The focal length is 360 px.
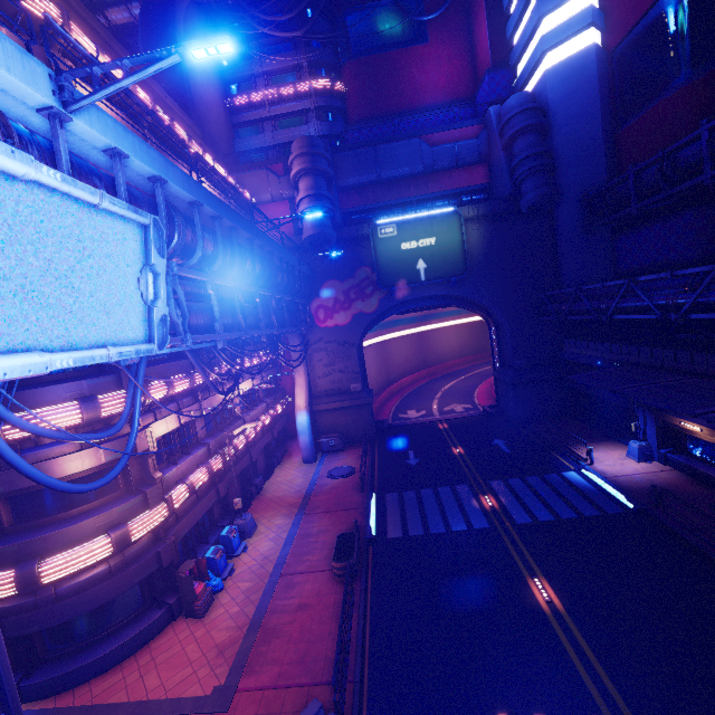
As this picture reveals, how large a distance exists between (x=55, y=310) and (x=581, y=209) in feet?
108

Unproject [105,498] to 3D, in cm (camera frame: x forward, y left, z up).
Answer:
(1302, 917, -515)

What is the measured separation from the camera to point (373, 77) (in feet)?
128

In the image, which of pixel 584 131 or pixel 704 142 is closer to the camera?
pixel 704 142

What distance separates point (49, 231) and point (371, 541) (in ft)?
56.5

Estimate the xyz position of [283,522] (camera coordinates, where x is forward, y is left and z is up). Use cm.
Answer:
(2042, 424, -941)

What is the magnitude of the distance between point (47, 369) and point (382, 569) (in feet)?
48.6

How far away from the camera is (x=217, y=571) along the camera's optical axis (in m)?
16.2

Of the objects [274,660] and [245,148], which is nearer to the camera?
[274,660]

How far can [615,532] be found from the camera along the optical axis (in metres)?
15.6

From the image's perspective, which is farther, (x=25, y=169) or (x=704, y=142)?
(x=704, y=142)

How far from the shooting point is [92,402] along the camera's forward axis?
12008 mm

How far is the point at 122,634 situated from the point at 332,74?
164 feet

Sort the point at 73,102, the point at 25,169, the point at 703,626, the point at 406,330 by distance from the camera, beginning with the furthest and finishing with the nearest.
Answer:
1. the point at 406,330
2. the point at 703,626
3. the point at 73,102
4. the point at 25,169

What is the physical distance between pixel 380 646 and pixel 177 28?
4198cm

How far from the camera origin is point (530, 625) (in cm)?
1184

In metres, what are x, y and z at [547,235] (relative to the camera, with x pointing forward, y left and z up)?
(29.67, -15.81, 10.15)

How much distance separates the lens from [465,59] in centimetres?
3825

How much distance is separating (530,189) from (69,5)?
27897 mm

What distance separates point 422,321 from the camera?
2352 inches

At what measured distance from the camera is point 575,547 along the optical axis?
15.0 meters

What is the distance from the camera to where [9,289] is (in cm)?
502

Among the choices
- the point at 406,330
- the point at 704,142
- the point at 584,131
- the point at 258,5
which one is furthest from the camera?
the point at 406,330
